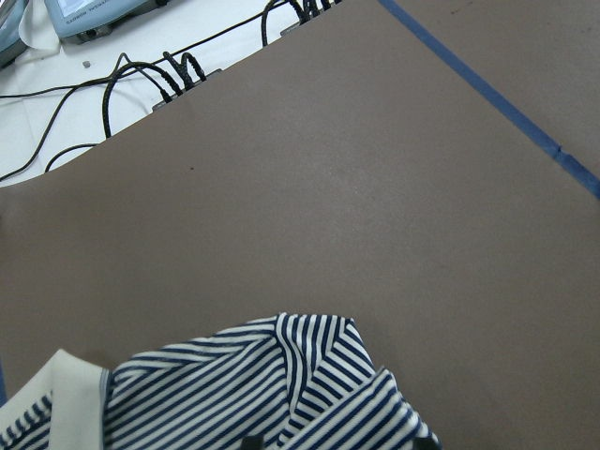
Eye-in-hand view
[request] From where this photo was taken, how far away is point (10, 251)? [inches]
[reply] Its depth is about 13.5 in.
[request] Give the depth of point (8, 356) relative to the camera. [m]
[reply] 0.303 m, roughly.
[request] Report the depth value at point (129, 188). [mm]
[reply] 345 mm from the camera.
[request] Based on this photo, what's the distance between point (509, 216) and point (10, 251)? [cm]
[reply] Looks like 36.8 cm.
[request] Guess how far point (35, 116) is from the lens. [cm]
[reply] That's 57.3 cm.
